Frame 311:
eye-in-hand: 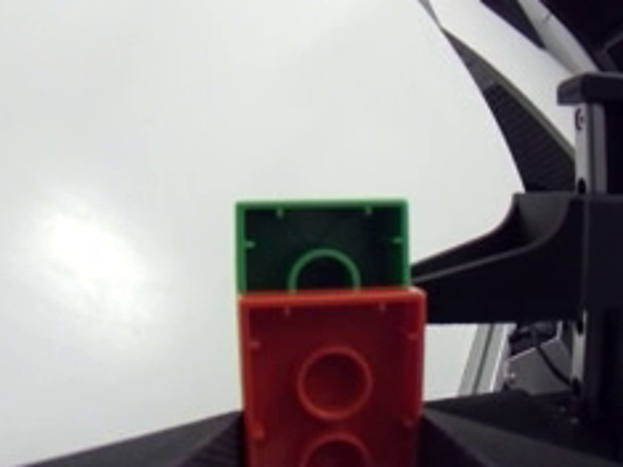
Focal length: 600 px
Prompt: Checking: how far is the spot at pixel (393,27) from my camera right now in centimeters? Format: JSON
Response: {"answer_cm": 81.8}

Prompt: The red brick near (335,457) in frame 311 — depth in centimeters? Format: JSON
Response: {"answer_cm": 9.9}

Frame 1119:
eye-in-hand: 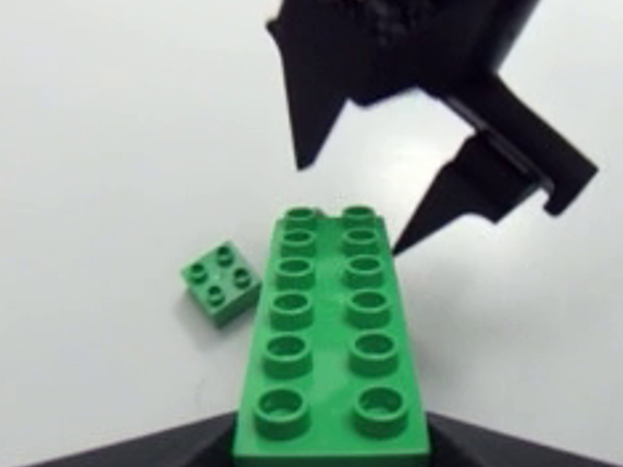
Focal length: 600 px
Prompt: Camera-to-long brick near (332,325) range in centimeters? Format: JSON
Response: {"answer_cm": 12.1}

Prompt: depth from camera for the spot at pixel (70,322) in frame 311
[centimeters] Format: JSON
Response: {"answer_cm": 30.4}

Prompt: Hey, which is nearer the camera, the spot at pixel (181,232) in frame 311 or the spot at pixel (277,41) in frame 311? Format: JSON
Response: {"answer": "spot at pixel (181,232) in frame 311"}

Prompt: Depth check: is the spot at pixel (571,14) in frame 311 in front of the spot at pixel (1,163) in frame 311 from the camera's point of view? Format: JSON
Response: {"answer": false}

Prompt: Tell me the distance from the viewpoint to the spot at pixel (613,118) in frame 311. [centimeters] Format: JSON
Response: {"answer_cm": 15.3}

